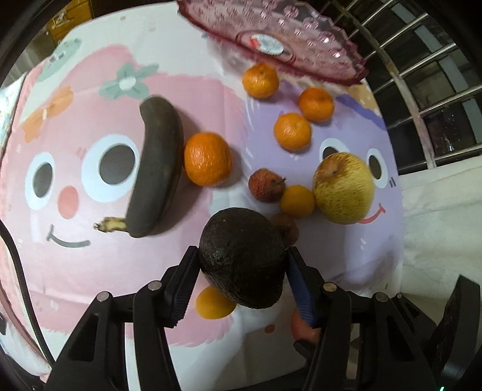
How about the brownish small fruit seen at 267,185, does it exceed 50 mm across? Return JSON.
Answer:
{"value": false}
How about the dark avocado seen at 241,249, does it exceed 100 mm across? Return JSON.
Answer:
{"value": false}
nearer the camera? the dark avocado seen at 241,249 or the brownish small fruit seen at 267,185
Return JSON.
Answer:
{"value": "dark avocado"}
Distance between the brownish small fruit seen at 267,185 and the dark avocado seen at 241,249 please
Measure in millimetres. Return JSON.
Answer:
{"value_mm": 74}
